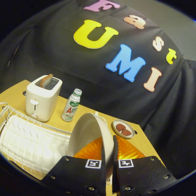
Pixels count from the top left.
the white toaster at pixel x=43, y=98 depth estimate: 10.9 inches
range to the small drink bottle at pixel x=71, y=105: 14.6 inches
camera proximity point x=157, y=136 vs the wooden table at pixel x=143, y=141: the wooden table at pixel x=143, y=141
